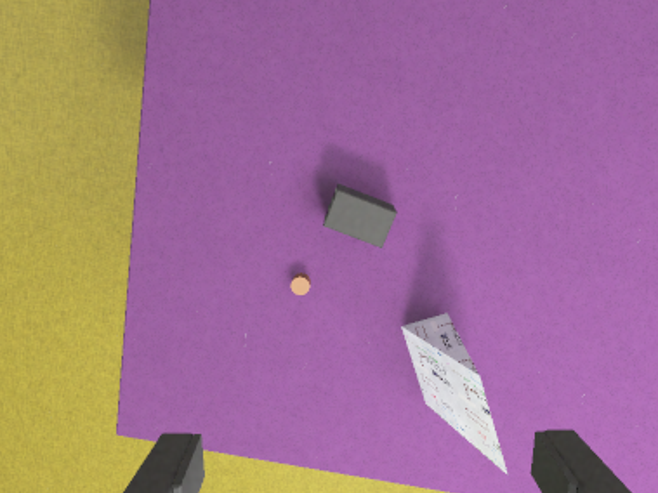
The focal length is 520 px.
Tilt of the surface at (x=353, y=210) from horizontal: 0 deg
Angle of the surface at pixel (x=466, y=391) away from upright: 20 deg
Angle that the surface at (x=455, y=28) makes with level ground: 0 deg
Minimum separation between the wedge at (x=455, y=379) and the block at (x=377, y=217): 3.7 inches
